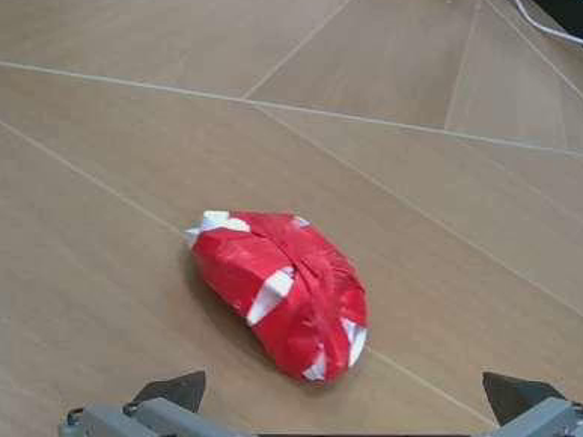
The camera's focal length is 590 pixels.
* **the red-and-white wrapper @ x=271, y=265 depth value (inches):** 9.3
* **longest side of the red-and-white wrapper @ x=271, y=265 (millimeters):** 86
